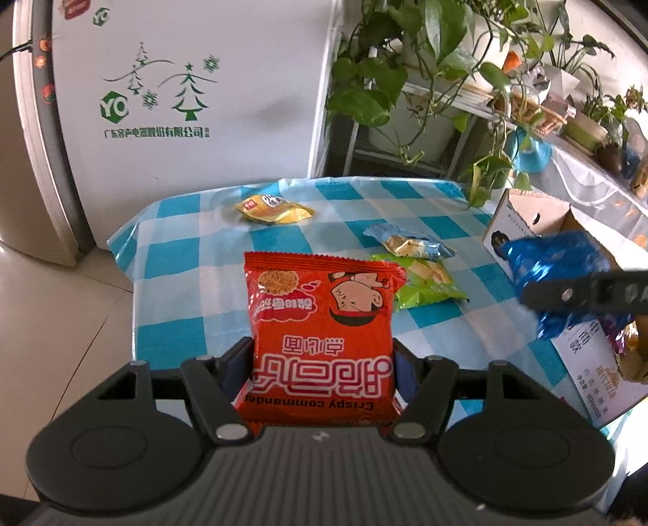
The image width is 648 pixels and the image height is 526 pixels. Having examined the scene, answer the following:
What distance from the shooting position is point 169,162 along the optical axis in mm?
422

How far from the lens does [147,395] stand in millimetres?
69

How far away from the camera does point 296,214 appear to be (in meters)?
0.333

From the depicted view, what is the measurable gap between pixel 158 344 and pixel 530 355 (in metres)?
0.328

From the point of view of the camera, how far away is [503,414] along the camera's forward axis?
5.9 cm

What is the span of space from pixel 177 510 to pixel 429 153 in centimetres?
74.1

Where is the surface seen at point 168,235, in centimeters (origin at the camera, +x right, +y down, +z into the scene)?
(-16.5, -4.0, 29.5)

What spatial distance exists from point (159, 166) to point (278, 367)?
446 mm

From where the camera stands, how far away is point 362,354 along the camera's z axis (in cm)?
12.9

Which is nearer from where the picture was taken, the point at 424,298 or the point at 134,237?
the point at 424,298

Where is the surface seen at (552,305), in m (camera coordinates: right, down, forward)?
(0.122, 0.018, 0.124)

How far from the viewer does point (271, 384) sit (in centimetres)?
12.2

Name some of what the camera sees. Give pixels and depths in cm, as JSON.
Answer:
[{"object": "red snack bag", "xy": [320, 336], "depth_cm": 13.5}, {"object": "yellow bag", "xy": [273, 208], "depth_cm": 32.9}, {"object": "green bag", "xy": [425, 283], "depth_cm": 26.3}]

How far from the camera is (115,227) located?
1.780ft

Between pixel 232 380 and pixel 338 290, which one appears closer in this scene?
pixel 232 380

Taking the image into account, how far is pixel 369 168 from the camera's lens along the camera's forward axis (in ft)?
2.284

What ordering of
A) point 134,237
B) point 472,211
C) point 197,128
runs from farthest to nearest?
1. point 472,211
2. point 197,128
3. point 134,237

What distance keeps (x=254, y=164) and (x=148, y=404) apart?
15.82 inches
